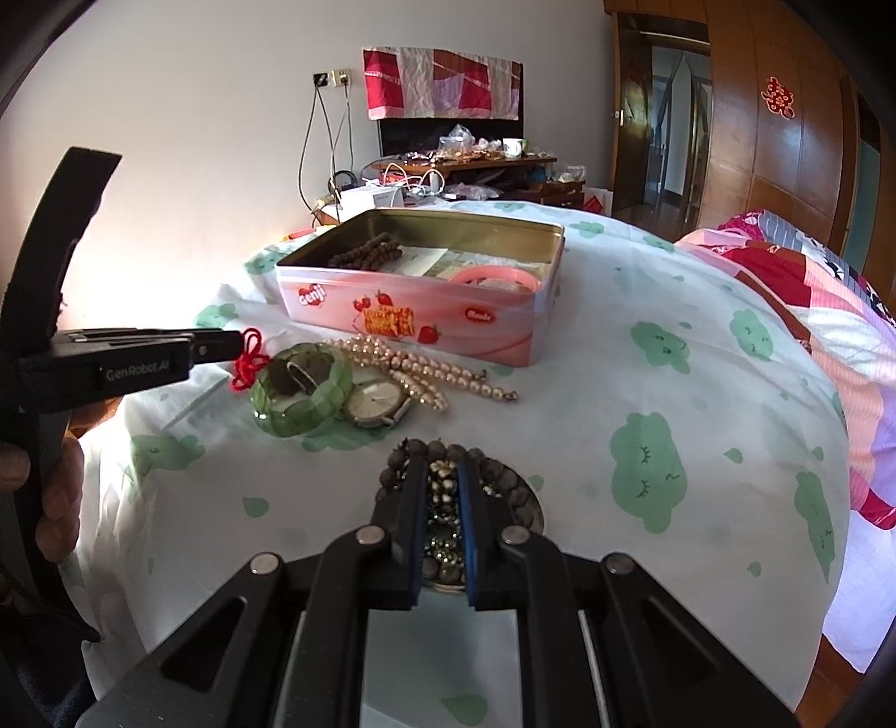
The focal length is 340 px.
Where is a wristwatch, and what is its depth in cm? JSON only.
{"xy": [374, 402], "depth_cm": 17.1}
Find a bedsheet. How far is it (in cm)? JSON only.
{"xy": [673, 430], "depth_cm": 15.1}
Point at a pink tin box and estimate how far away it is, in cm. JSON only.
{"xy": [480, 322], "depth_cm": 18.8}
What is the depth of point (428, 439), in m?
0.162
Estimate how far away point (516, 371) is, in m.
0.195
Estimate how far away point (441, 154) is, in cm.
123.5
